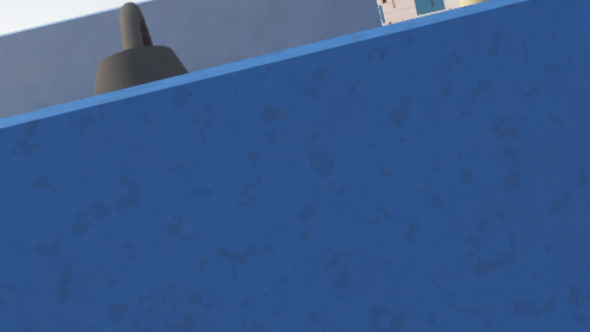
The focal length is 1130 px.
Compare the surface at (412, 310) with the surface at (178, 68): which one is closer to the camera?
the surface at (412, 310)
Looking at this photo, what's the depth of the surface at (393, 16)?
approximately 47.1 inches
Would the surface at (225, 262) be more than 10 inches from the camera in this shot? Answer yes or no.
yes
